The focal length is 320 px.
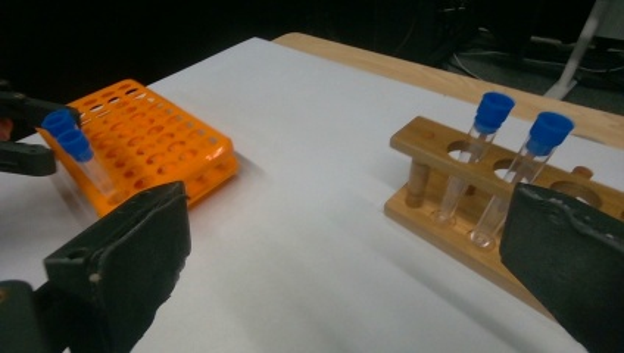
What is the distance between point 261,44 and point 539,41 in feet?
6.34

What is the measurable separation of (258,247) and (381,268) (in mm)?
102

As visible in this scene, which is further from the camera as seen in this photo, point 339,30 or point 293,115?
point 339,30

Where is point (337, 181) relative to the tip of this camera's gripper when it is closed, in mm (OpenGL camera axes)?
(17, 1, -203)

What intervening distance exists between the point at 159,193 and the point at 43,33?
41.51 inches

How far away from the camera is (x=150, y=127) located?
1.103 feet

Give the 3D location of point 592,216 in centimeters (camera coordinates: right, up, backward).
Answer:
(6.0, -0.9, -6.8)

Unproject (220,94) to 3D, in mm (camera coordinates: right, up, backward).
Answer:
(-136, 120, -474)

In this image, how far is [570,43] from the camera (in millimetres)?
1722

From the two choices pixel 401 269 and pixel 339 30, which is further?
pixel 339 30

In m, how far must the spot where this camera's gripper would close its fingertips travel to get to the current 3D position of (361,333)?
0.14

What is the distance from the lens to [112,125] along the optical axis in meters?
0.35

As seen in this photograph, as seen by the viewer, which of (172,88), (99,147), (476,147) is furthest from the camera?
(172,88)

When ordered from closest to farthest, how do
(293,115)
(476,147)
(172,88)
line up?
1. (476,147)
2. (293,115)
3. (172,88)

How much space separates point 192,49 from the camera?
118.3 centimetres

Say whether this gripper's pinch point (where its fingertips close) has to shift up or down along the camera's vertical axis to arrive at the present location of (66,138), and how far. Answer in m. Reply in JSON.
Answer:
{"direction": "up", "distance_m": 0.032}

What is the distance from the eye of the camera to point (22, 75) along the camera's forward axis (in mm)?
815

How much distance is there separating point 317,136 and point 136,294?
321 millimetres

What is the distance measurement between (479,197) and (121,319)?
0.27m

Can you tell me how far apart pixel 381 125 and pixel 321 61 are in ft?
0.67

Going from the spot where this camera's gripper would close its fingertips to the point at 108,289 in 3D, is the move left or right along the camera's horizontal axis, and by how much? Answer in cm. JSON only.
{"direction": "left", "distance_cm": 4.4}

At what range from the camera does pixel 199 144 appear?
303mm

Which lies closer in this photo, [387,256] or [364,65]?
[387,256]

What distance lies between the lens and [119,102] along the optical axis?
1.266ft

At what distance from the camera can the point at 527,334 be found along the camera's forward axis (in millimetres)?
198

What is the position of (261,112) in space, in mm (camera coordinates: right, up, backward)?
(-67, 84, -425)

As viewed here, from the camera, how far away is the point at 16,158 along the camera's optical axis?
0.23 metres
